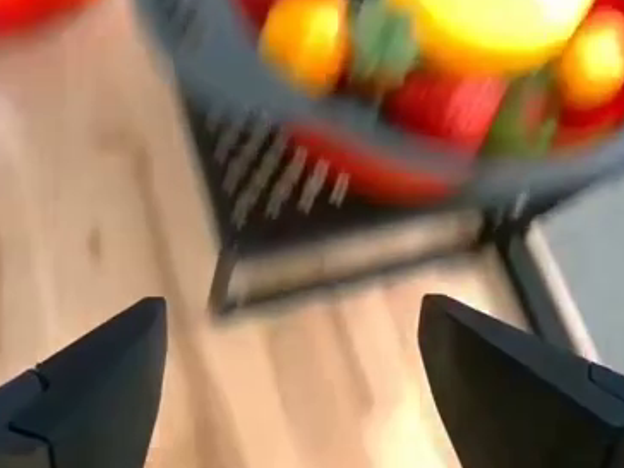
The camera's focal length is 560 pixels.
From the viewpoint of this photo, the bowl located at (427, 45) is 193 millimeters away.
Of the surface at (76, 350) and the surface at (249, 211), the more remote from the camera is the surface at (249, 211).
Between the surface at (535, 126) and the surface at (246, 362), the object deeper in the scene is the surface at (246, 362).
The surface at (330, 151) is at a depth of 210 millimeters.
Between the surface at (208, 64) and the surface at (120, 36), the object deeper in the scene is the surface at (120, 36).
